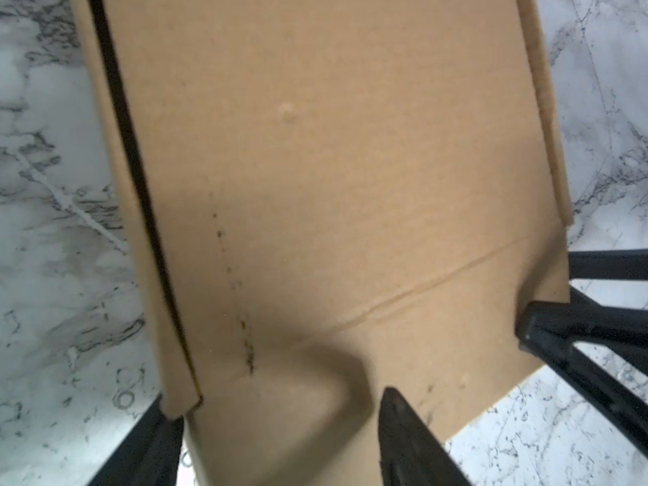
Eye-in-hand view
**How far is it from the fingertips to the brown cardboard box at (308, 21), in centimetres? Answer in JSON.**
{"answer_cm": 9.7}

